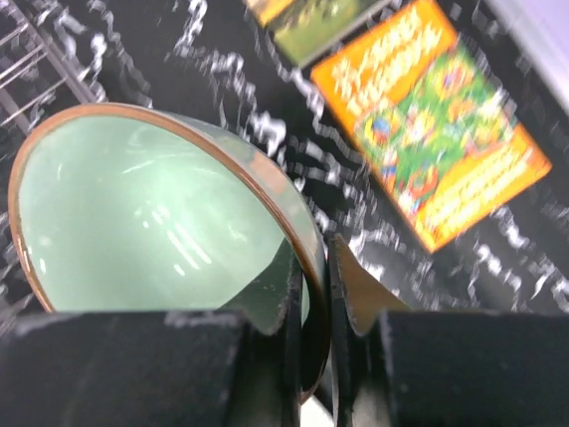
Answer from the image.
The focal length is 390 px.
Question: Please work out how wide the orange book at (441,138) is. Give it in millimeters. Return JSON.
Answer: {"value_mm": 134}

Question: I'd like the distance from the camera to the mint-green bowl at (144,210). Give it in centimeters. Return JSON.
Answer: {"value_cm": 16.9}

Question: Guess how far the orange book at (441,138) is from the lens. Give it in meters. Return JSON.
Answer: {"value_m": 0.354}

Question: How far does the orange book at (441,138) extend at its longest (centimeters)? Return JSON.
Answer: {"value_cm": 19.8}

